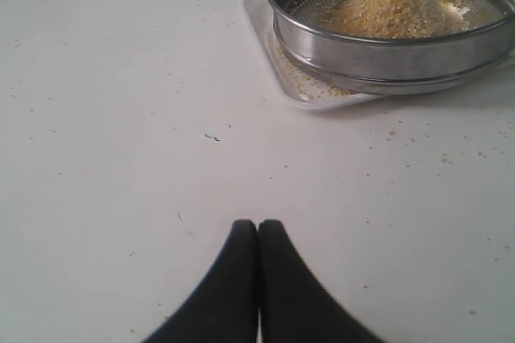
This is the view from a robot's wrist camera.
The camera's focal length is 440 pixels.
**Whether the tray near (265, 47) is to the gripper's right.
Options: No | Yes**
Yes

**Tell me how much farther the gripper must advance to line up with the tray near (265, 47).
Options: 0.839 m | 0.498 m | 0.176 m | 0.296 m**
0.296 m

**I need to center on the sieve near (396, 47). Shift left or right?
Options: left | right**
right

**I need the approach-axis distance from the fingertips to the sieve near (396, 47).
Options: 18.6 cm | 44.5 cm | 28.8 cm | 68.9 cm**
18.6 cm

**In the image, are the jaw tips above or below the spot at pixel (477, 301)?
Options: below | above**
above

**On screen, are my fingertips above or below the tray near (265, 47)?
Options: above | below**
below

